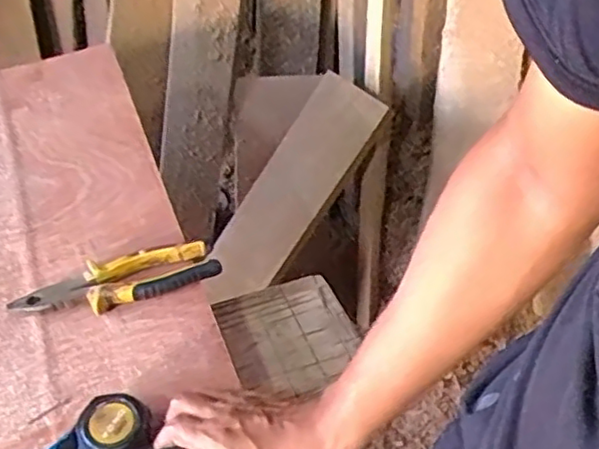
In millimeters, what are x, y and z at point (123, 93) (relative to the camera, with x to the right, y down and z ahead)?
(-241, -179, 915)

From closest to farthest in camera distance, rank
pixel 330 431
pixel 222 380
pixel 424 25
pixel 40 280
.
pixel 330 431 → pixel 222 380 → pixel 40 280 → pixel 424 25

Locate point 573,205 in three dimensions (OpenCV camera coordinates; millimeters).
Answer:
(158, -11, 380)

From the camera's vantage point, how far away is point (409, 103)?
1311 mm

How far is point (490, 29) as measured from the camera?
3.909 ft

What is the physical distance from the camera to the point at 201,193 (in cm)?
144.5

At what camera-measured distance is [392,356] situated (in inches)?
17.67

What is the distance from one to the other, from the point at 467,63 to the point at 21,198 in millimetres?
818

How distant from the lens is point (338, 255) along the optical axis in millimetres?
1584

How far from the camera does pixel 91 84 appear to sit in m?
0.938

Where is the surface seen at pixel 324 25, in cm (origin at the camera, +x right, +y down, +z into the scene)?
(4.9, -39.1, 130.8)

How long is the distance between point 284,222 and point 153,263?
63.0 cm

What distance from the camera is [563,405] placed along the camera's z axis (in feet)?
0.980

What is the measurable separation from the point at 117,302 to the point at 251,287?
681 mm

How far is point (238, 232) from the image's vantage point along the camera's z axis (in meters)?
1.327

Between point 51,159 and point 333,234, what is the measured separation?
0.811 m

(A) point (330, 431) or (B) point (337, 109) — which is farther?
(B) point (337, 109)

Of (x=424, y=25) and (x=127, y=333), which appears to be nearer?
(x=127, y=333)

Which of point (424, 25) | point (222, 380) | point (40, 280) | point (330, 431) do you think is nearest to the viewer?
point (330, 431)

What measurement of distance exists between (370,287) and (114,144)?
73.1 centimetres

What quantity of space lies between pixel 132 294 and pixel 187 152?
0.739 meters

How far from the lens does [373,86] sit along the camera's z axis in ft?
4.171
